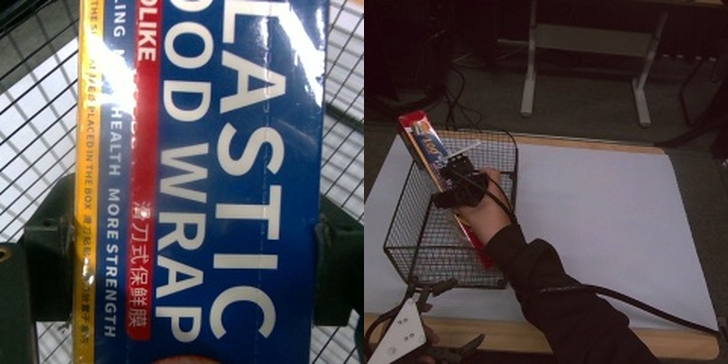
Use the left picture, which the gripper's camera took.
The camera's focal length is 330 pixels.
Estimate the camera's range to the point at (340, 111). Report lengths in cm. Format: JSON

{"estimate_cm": 27.0}

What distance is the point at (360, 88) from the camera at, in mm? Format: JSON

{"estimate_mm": 277}

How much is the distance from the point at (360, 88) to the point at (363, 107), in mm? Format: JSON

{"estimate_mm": 17}

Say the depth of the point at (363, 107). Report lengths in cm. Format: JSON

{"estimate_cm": 27.1}

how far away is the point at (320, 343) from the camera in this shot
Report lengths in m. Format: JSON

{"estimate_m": 0.206}

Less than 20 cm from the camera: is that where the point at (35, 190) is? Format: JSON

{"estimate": false}

